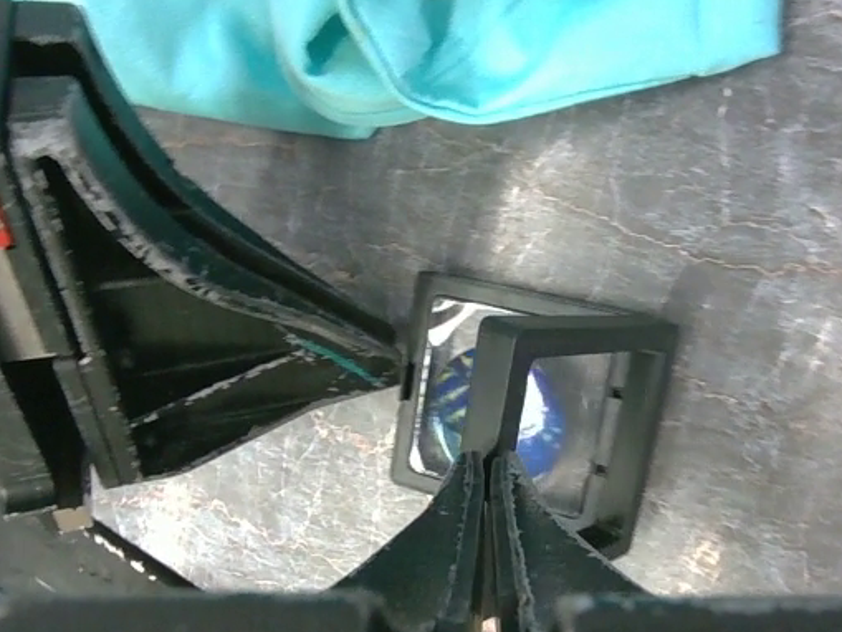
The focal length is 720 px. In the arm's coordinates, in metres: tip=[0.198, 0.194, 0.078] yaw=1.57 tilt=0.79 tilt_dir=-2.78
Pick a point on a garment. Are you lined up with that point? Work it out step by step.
Garment: pixel (336, 60)
Where the gripper would land, going straight down: (564, 409)
Offset right in the picture: about -0.049 m
Offset up in the picture: about 0.091 m
Picture right, in the arm's axes = (cos(yaw), sin(yaw)) = (cos(1.57), sin(1.57)) = (0.001, 1.000)
Picture up, in the arm's axes = (-sin(yaw), cos(yaw)) = (-1.000, 0.001)
Move = offset right * picture right + offset up * picture up = -0.049 * (0.001, 1.000) + 0.091 * (-1.000, 0.001) = (-0.091, -0.049) m
Target = tip + move = (0.198, 0.194) + (-0.091, -0.049) = (0.107, 0.145) m
Distance to move = sqrt((-0.091)^2 + (-0.049)^2) = 0.103 m
Lined up (within 0.02 m)? 0.103 >= 0.02, so no
